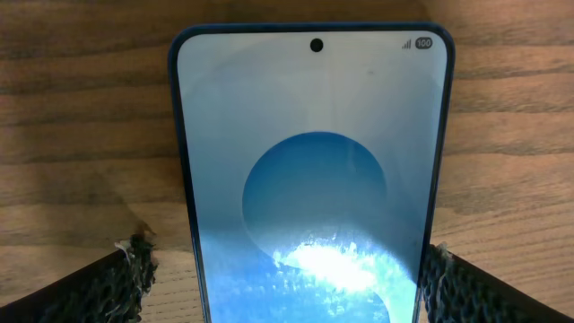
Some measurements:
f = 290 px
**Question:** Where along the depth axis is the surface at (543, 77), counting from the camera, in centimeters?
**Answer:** About 9.1 cm.

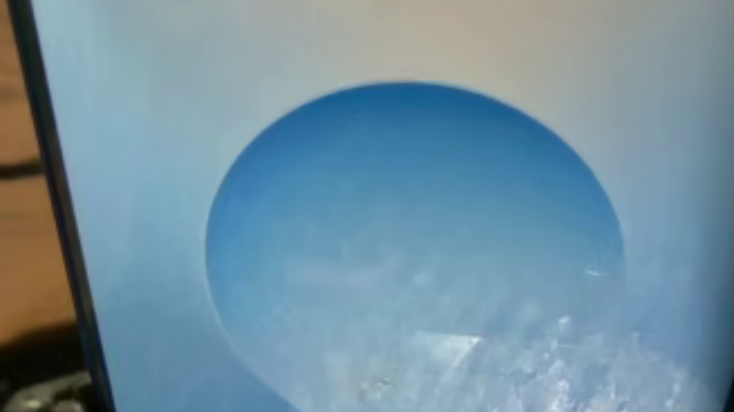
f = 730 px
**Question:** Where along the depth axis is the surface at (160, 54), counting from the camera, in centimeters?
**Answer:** About 6.9 cm.

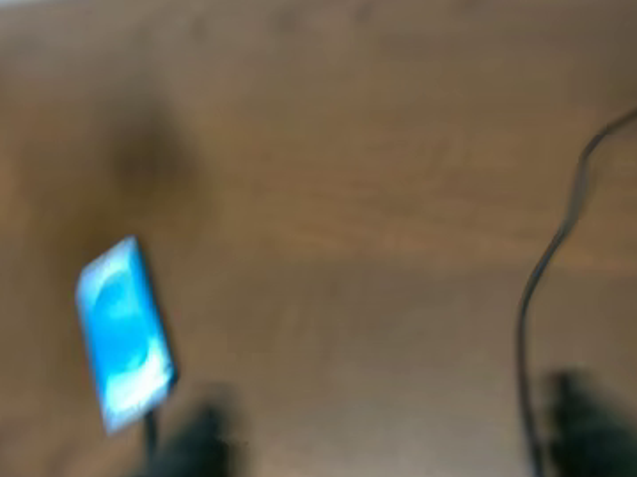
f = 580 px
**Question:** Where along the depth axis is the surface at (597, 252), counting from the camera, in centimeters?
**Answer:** About 39.7 cm.

